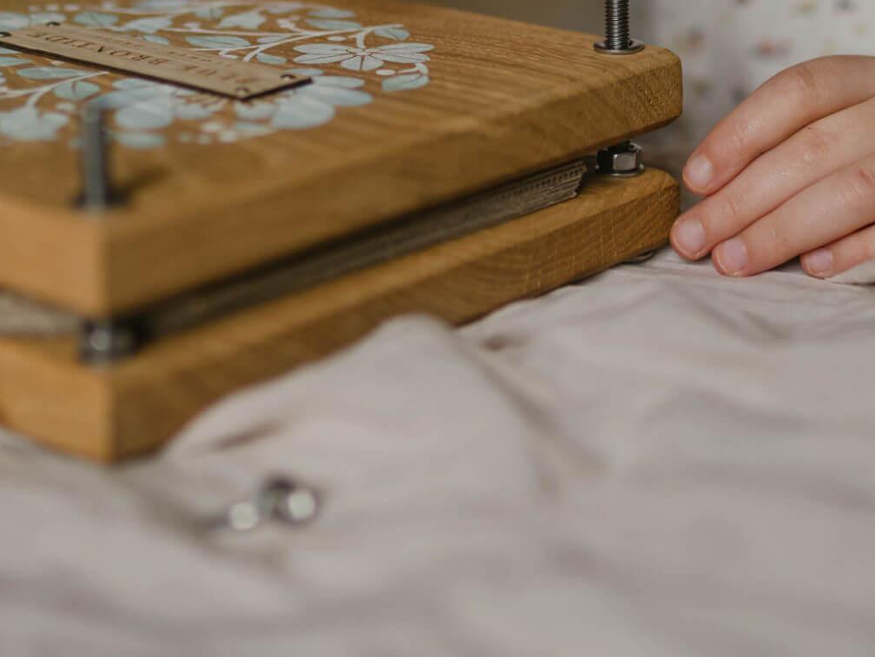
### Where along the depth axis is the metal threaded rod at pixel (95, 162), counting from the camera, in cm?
36.1 cm

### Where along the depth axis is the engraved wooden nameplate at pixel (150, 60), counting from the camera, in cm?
43.6 cm

